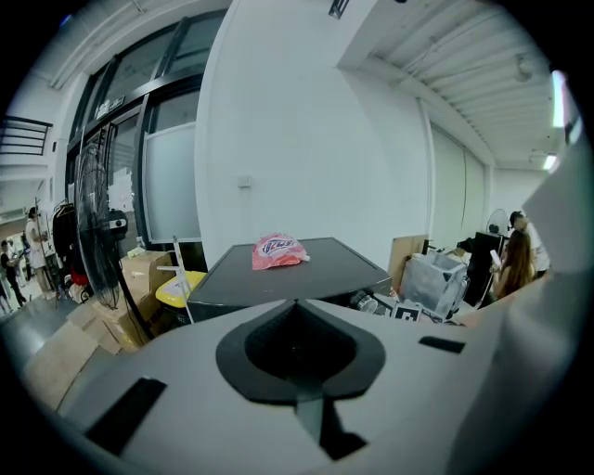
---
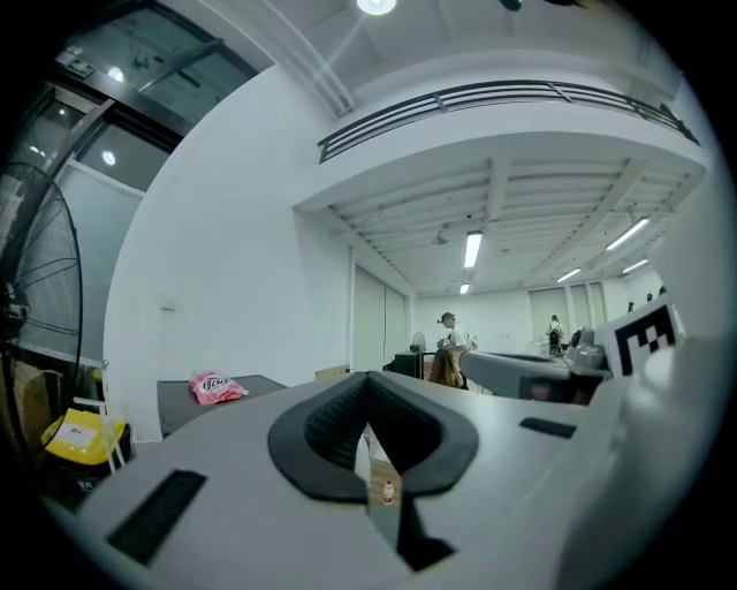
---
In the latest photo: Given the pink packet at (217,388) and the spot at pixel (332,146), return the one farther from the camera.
The spot at pixel (332,146) is the farther one.
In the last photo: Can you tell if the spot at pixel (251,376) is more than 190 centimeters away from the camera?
nope
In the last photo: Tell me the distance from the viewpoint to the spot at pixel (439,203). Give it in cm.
Approximately 188.3 centimeters.
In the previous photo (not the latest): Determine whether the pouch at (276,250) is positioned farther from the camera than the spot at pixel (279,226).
nope
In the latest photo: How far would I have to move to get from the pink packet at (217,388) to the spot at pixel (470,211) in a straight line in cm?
Best guess: 283.5 centimeters.
